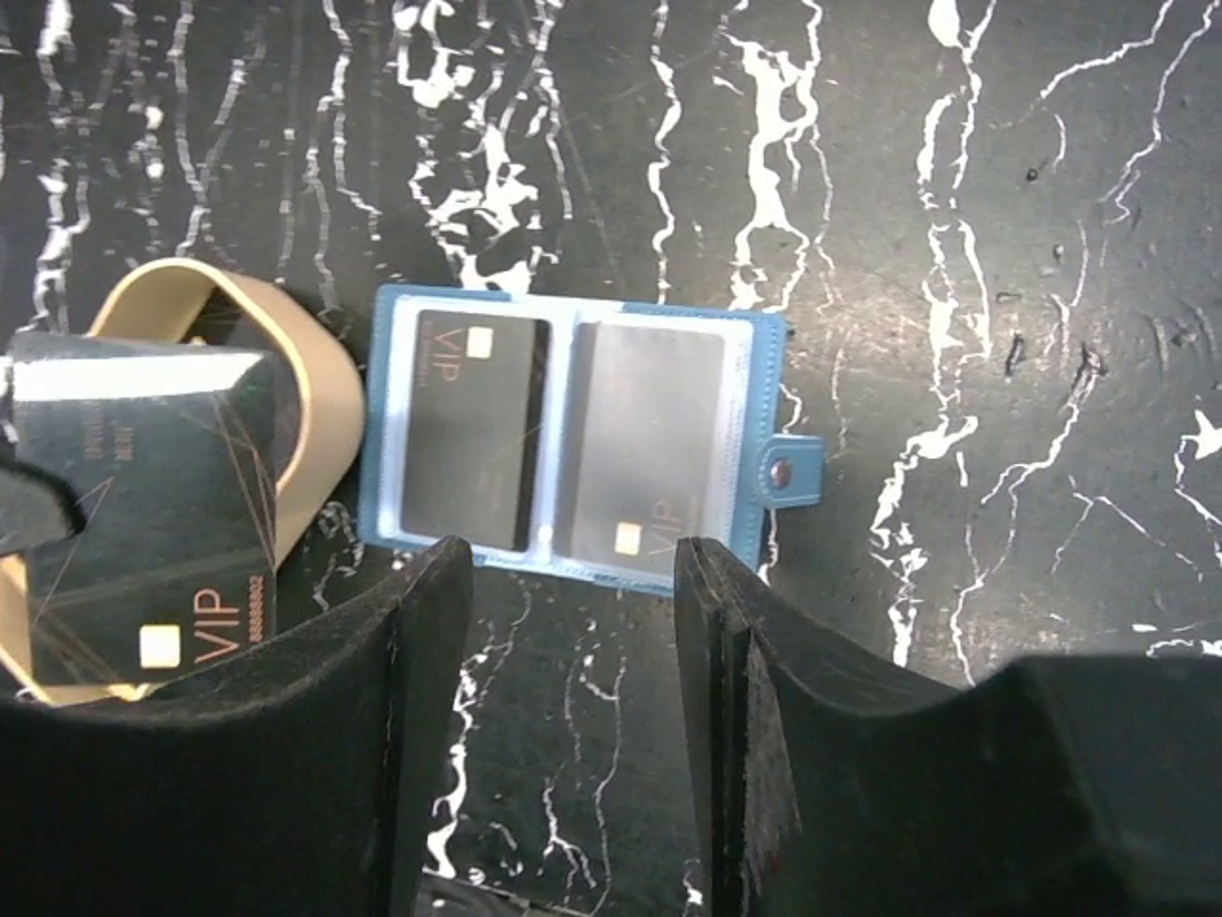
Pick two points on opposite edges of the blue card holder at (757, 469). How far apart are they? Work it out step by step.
True span ≈ 10.1 cm
Edge pixels: (581, 578), (604, 300)
Apparent span = √((604 − 581)² + (578 − 300)²) = 279 px
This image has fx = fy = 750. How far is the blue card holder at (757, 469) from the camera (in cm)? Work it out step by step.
Distance from the camera = focal length × true span / apparent span = 750 × 10.1 / 279 = 27.2 cm
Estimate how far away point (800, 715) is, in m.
0.067
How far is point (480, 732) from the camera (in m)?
0.299
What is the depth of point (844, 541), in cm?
25.8
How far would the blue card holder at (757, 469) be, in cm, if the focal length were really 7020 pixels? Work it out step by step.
Distance from the camera = focal length × true span / apparent span = 7020 × 10.1 / 279 = 254.1 cm
